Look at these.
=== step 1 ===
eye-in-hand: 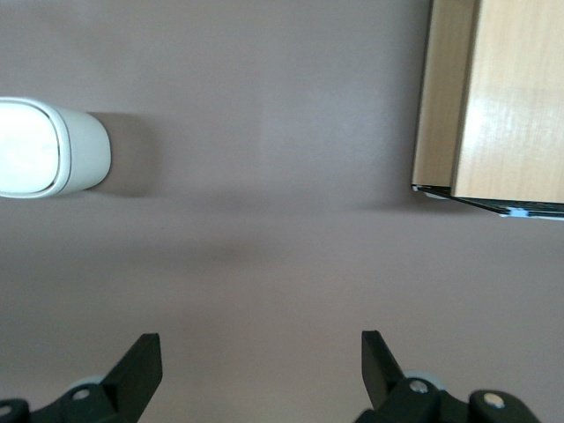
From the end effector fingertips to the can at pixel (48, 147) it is 16.8 inches.
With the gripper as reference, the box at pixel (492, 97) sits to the right.
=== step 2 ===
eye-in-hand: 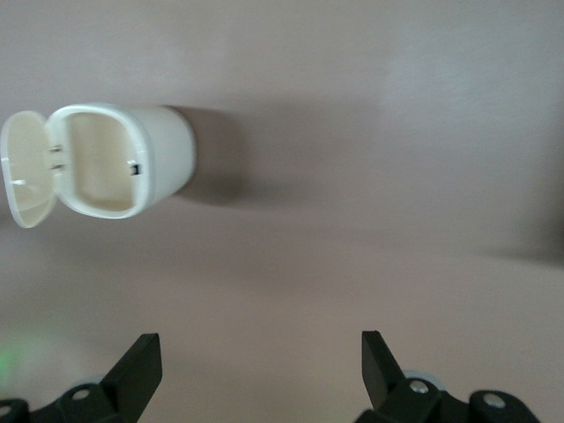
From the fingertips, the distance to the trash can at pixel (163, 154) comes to 12.1 inches.
